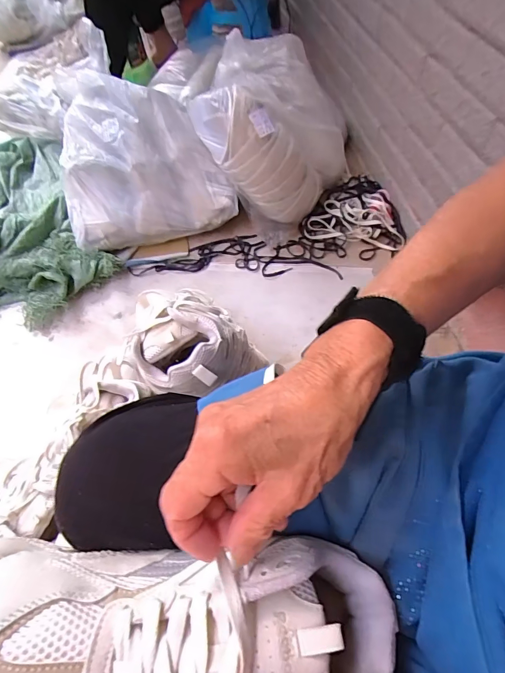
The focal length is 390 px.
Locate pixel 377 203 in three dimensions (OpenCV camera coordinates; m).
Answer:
(0.309, -0.330, 0.952)

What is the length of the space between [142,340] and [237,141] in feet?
1.843

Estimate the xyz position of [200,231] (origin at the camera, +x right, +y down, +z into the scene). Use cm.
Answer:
(-13.5, -27.3, 99.9)

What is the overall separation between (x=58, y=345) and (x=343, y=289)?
650 millimetres

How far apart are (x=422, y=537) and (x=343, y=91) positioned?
1269 millimetres

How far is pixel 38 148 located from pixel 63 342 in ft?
2.652

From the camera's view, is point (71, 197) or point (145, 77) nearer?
point (71, 197)

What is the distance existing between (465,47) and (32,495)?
0.940 meters

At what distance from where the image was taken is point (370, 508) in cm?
26.2

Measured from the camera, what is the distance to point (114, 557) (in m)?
0.243

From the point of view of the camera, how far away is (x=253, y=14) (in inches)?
63.11

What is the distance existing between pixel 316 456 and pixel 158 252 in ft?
2.994

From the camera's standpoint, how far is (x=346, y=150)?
1.156 meters

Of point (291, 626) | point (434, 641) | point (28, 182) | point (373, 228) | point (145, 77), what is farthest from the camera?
point (145, 77)

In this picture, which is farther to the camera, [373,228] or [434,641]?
[373,228]

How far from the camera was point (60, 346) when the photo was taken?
855mm

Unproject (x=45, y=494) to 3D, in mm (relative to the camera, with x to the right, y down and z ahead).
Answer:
(-271, 207, 506)

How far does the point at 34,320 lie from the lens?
0.885 metres

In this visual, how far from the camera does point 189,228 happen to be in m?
0.987

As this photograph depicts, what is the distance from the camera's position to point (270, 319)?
855 millimetres

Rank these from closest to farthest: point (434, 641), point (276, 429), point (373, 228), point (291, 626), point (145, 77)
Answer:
point (276, 429)
point (291, 626)
point (434, 641)
point (373, 228)
point (145, 77)

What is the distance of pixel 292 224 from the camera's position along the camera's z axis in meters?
0.970

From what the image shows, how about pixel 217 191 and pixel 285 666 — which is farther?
pixel 217 191
